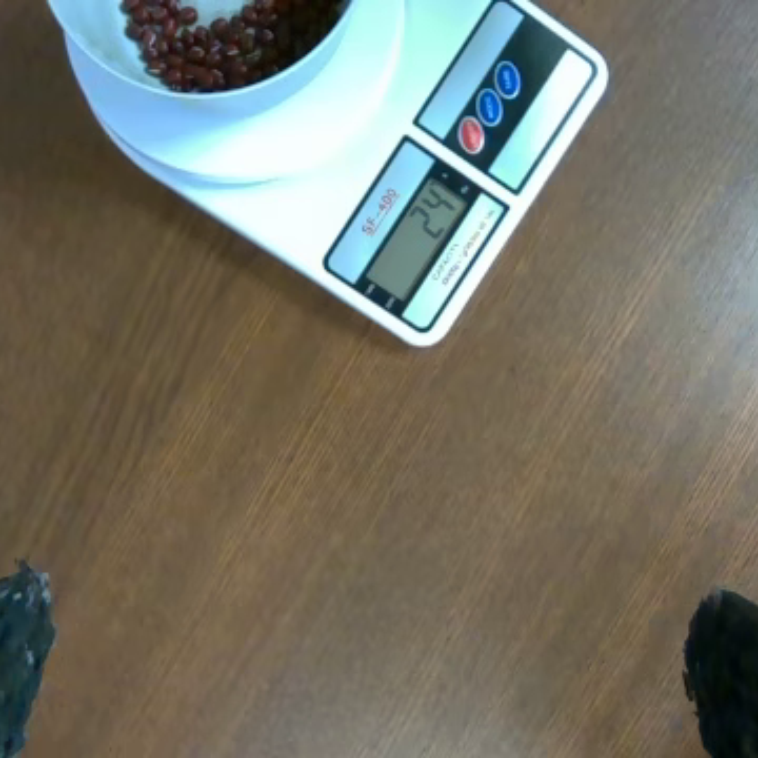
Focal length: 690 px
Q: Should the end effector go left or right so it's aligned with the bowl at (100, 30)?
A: left
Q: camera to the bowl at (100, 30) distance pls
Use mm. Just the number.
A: 250
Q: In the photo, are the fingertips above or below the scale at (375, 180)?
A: Below
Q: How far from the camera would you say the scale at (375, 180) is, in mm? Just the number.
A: 294
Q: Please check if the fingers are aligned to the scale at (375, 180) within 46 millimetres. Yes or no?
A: Yes
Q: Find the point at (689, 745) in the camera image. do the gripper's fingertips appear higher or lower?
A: Higher
